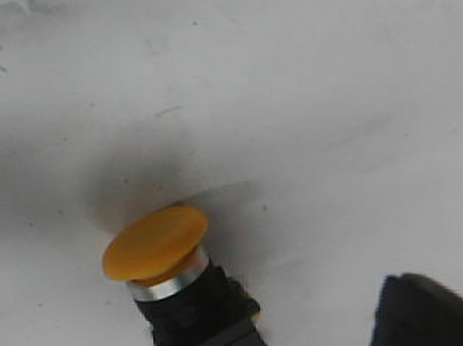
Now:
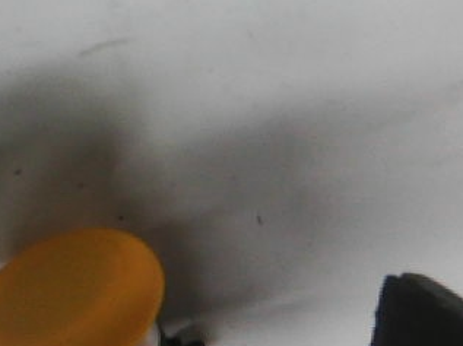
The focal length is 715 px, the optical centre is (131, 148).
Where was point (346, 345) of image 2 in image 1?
[331, 291]
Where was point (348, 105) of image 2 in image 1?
[307, 138]
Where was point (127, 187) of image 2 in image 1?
[186, 189]
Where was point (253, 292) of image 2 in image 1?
[266, 254]
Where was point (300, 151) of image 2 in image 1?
[282, 165]
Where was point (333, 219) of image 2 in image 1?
[309, 207]
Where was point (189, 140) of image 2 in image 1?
[218, 161]
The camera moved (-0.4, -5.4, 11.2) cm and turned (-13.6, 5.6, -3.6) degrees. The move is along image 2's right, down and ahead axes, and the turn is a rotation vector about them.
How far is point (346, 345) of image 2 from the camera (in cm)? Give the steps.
In image 1: (331, 291)
Lens distortion: small
Corrected for the turn = (331, 291) rotated by (13.6, -5.6, 3.6) degrees = (250, 128)
Shift in y = 128 - 345 = -217 px
Pixels from centre = 128 - 148 = -20 px
Depth = (focal length * move down - pixels from centre * move ahead) / shift = (715 * (-5.4) - (-20) * 11.2) / (-217) = (-3861 - (-224)) / (-217) = -3637 / (-217) = 16.8 cm
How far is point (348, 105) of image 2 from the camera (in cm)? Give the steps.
In image 1: (307, 138)
Lens distortion: small
Corrected for the turn = (307, 138) rotated by (13.6, -5.6, 3.6) degrees = (244, -25)
Shift in y = -25 - 105 = -130 px
Pixels from centre = -25 - 148 = -173 px
Depth = (focal length * move down - pixels from centre * move ahead) / shift = (715 * (-5.4) - (-173) * 11.2) / (-130) = (-3861 - (-1937.6)) / (-130) = -1923.4 / (-130) = 14.8 cm
